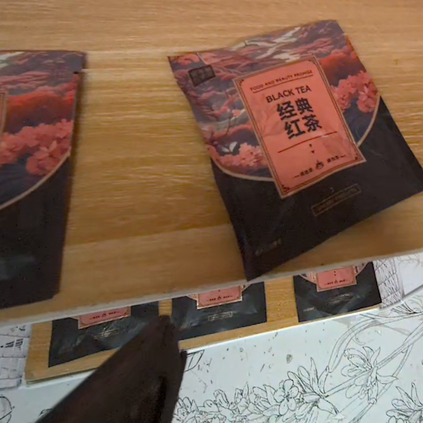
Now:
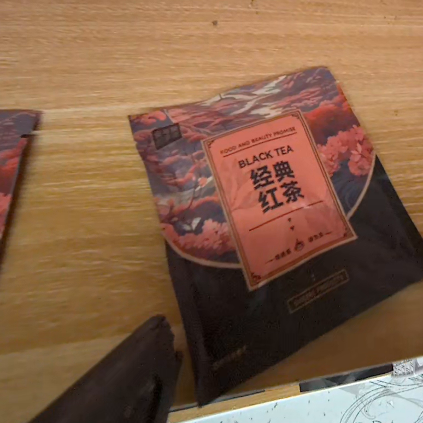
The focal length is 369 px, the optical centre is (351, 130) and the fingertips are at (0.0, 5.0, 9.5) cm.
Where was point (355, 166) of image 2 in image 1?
[363, 104]
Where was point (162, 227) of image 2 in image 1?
[206, 148]
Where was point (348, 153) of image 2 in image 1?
[357, 94]
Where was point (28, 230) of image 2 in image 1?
[90, 150]
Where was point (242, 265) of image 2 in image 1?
[274, 179]
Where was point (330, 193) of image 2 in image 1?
[343, 125]
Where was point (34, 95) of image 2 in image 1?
[77, 38]
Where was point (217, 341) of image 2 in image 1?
[257, 236]
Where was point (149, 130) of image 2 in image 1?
[186, 70]
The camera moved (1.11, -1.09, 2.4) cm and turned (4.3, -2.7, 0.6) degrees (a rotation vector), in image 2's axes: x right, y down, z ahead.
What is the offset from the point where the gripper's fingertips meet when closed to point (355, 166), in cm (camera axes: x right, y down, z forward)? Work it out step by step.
In image 1: (363, 104)
Lens distortion: small, but non-square pixels can throw off triangulation
Depth by eye ≈ 13.5 cm
Right of the camera = (x − centre x) × depth / focal length = (355 − 351) × 13.5 / 369 = 0.1 cm
Down from the camera = (y − centre y) × depth / focal length = (166 − 130) × 13.5 / 369 = 1.3 cm
From the fingertips = (right, down, depth) − fingertips = (0.1, 1.3, 13.5) − (0.0, 5.0, 9.5) = (0.1, -3.7, 4.0) cm
If I closed now, would that point be between the fingertips? no
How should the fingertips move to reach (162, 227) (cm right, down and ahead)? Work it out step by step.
In image 1: (206, 148)
Lens distortion: small
With the camera's turn undone = (206, 148) rotated by (-4.3, 2.7, -0.6) degrees = (225, 177)
Disparity in x = 225 − 162 = 63 px
Pixels from centre = 225 − 351 = -126 px
Depth = (focal length × move right − pixels from centre × move ahead) / disparity = (369 × 1.11 − (-126) × 2.4) / 63 = (409.59 − (-302.4)) / 63 = 711.99 / 63 = 11.3 cm
Right of the camera ≈ -5.8 cm
Down from the camera ≈ 2.8 cm
From the fingertips = (right, down, depth) − fingertips = (-5.8, 2.8, 11.3) − (0.0, 5.0, 9.5) = (-5.8, -2.2, 1.8) cm
If I closed now, would that point be between the fingertips? no
